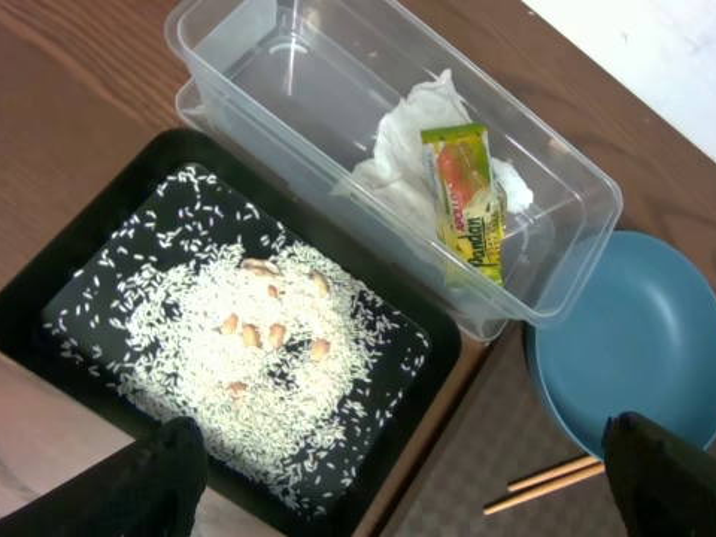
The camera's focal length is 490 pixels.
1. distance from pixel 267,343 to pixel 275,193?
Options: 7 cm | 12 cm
12 cm
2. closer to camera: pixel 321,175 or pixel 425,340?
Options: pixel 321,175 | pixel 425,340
pixel 321,175
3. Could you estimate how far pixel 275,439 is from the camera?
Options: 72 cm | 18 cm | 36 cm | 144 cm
36 cm
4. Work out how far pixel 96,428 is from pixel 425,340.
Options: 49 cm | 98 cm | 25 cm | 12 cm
25 cm
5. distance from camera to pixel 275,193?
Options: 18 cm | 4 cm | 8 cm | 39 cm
39 cm
